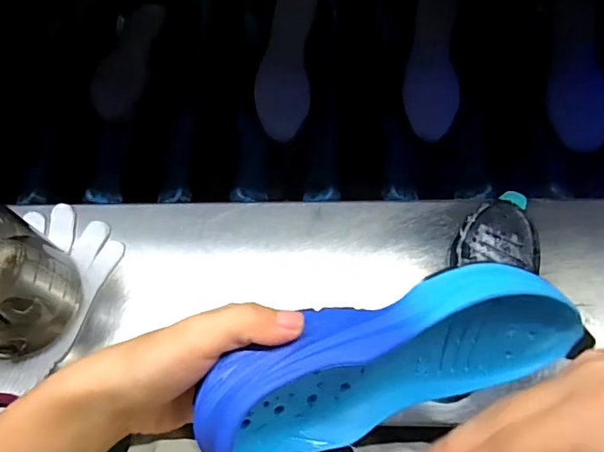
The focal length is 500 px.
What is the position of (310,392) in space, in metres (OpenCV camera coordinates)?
(0.004, 0.087, 0.266)

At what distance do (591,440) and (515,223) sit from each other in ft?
1.363

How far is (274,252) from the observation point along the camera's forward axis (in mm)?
564

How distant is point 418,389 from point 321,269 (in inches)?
10.10

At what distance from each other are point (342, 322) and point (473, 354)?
0.117m

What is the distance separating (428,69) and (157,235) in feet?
1.351

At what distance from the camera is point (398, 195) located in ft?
2.081

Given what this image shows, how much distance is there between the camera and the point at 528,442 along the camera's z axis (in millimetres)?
177

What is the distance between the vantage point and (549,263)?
544mm

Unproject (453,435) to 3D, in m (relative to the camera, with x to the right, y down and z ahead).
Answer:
(0.060, 0.084, 0.206)

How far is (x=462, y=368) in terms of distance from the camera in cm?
32.6

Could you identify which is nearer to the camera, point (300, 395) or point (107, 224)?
point (300, 395)

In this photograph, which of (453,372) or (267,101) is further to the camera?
(267,101)

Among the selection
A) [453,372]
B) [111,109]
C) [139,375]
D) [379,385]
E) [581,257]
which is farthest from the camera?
[111,109]

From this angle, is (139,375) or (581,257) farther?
(581,257)

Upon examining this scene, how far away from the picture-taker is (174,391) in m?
0.235

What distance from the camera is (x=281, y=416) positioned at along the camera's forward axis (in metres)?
0.265

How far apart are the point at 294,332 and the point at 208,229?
1.171 ft

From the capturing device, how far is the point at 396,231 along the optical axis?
22.44 inches

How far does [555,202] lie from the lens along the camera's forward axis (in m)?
0.559

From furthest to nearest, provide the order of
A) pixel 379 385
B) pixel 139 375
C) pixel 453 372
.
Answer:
pixel 453 372, pixel 379 385, pixel 139 375

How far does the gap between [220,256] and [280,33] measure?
0.321m

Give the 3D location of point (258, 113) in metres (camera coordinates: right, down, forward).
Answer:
(-0.059, -0.151, 0.671)
